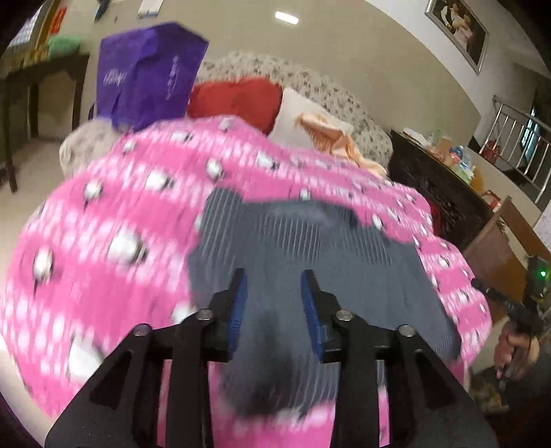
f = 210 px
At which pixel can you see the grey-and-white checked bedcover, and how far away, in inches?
Not in frame

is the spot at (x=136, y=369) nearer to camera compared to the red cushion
Yes

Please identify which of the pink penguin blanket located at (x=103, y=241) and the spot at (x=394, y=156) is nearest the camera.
pink penguin blanket located at (x=103, y=241)

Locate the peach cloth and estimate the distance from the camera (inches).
(x=330, y=134), 32.3 inches

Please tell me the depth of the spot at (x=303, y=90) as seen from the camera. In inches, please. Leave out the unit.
35.9

